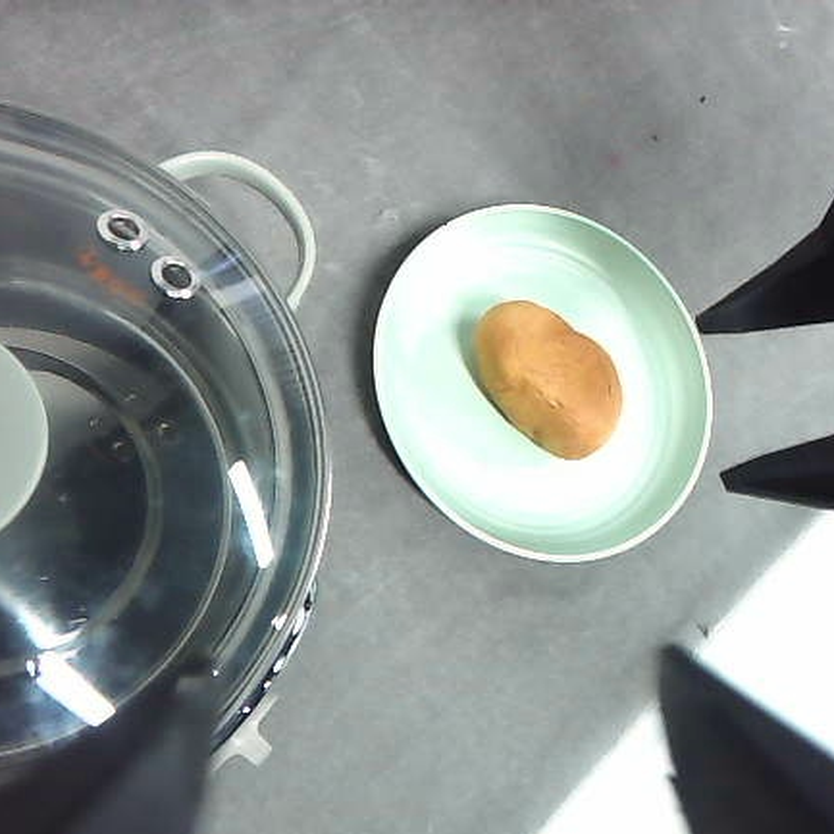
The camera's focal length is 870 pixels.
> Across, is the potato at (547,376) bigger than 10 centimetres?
no
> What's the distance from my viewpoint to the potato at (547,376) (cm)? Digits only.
46.4
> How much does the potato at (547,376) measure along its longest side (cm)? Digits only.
9.3
